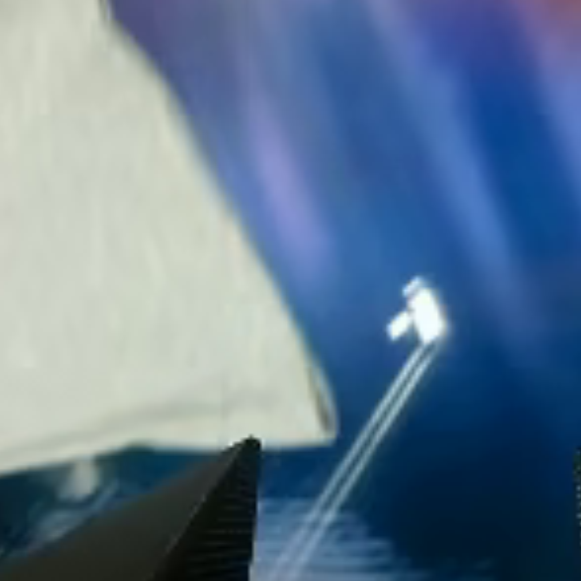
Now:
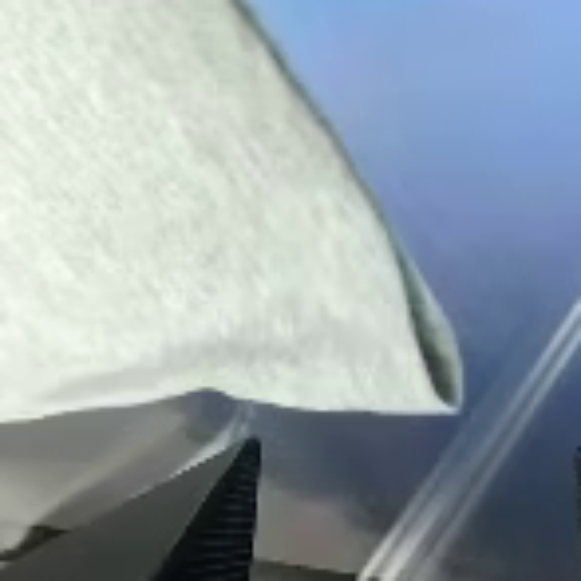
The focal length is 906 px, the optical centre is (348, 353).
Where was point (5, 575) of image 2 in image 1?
on the gripper
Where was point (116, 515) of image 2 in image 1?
on the gripper
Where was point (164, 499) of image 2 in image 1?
on the gripper
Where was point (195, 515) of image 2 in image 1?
on the gripper
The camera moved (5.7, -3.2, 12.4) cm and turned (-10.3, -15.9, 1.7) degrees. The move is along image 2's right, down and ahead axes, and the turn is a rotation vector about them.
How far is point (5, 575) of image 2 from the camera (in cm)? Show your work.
Match in image 1: it moves with the camera, so can't triangulate
Estimated depth: about 11.8 cm
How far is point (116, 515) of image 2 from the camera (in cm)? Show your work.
Match in image 1: it moves with the camera, so can't triangulate
Estimated depth: about 13.9 cm
